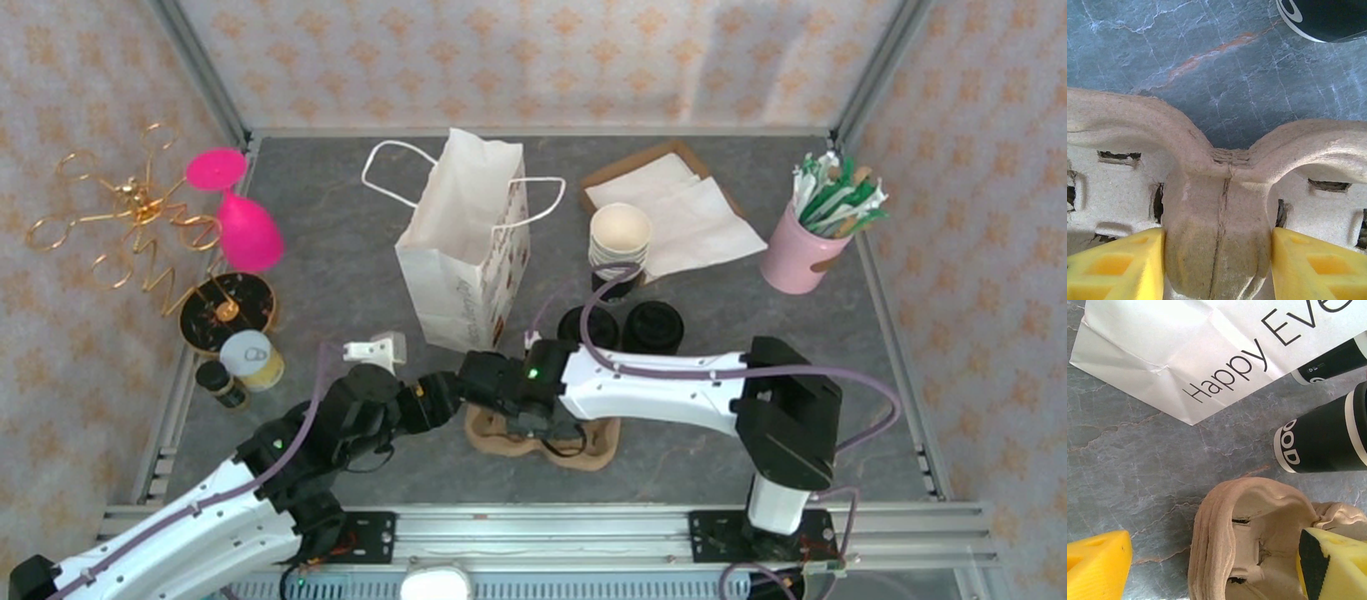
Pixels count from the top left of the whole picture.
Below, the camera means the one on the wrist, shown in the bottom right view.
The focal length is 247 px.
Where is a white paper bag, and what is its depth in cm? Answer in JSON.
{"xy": [1201, 350], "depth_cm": 14.7}
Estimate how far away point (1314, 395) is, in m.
0.383
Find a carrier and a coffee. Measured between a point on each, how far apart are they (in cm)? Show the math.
Carrier: at (1257, 531), depth ≈ 21.5 cm
Coffee: at (1339, 434), depth ≈ 22.4 cm
Gap across the image ≈ 11.5 cm
Depth gap = 22.4 − 21.5 = 0.9 cm
Straight-line distance = √(gap across the image² + depth gap²) = √(11.5² + 0.9²) = 11.5 cm
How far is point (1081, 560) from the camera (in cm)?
6.9
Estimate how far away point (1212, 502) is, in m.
0.161
